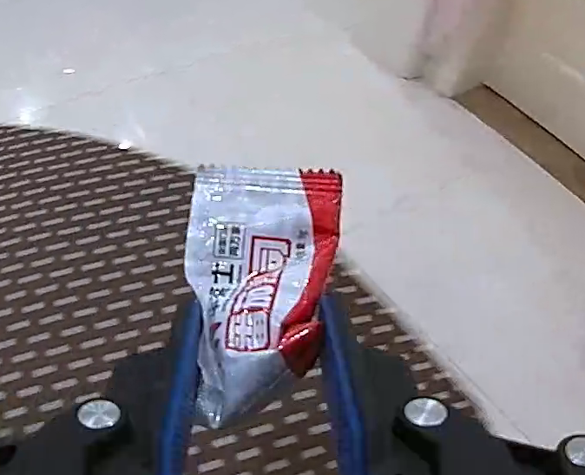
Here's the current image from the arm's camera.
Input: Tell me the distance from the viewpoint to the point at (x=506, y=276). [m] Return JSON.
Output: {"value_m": 1.30}
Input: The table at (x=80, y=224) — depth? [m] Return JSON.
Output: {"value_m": 0.26}
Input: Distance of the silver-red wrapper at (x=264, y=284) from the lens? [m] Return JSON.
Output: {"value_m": 0.12}
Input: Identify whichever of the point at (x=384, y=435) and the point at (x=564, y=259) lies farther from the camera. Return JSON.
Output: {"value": "point at (x=564, y=259)"}
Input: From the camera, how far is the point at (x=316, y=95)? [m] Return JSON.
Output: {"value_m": 1.67}
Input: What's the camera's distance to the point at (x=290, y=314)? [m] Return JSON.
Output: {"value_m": 0.12}
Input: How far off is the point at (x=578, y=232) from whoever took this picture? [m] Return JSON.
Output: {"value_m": 1.47}
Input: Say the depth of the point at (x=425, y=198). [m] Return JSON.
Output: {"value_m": 1.43}
